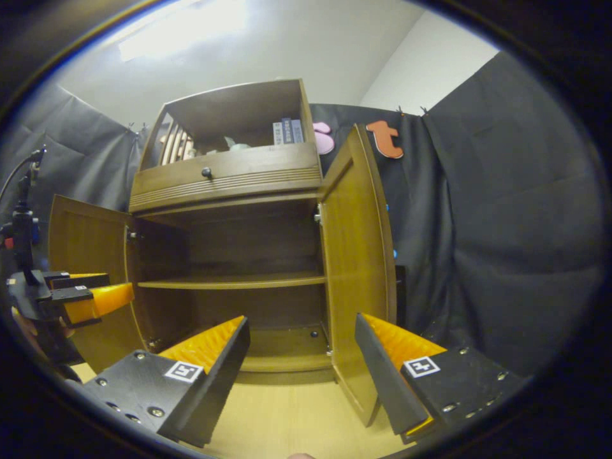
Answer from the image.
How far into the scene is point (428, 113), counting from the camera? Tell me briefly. Roughly 0.949 m from the viewpoint.
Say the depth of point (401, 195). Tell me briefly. Roughly 0.918 m from the viewpoint.
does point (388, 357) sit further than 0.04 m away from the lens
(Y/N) Y
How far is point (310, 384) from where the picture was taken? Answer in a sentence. I'd say 0.419 m.
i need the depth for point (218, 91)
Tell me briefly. Estimated at 0.565 m.
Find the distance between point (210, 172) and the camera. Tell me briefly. Roughly 0.459 m.
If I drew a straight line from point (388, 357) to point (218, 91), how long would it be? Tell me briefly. Close to 0.917 m.
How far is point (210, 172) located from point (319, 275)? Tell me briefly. Straight line: 0.407 m.
